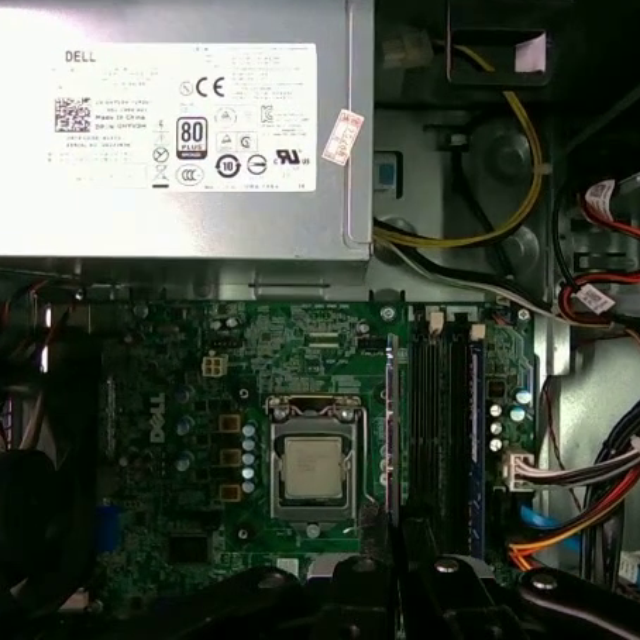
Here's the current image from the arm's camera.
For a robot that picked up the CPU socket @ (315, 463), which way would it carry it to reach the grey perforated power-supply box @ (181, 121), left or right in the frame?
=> Left
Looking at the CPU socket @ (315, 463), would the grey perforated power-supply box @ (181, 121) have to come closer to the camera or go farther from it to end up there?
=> Farther
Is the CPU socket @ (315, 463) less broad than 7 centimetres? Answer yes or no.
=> Yes
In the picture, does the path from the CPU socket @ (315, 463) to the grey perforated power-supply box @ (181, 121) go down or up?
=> Up
